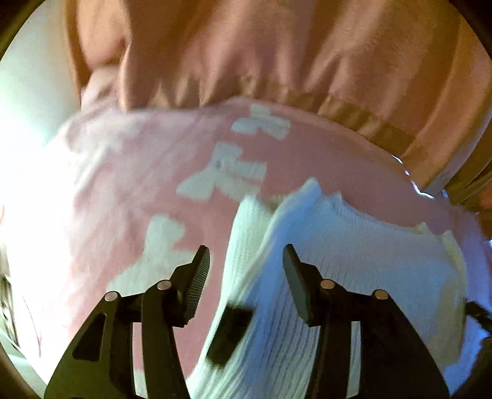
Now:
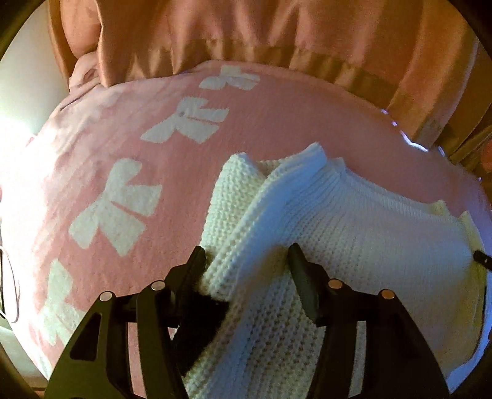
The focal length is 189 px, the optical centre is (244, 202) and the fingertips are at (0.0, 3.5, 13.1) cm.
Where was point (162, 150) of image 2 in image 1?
[205, 210]
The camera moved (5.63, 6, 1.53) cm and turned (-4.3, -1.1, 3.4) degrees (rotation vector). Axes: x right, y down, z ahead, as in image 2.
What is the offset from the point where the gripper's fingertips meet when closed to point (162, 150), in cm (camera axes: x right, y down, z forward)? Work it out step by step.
Same point in image 1: (205, 210)
Lens distortion: too large to triangulate
Estimated depth ~ 20.4 cm
Right of the camera ~ -9.8 cm
Down from the camera ~ -6.3 cm
Offset = (right, down, depth) - fingertips = (-9.8, -6.3, 20.4) - (0.0, 3.5, 13.1) = (-9.8, -9.8, 7.3) cm
Would closing now pinch that exact spot? no
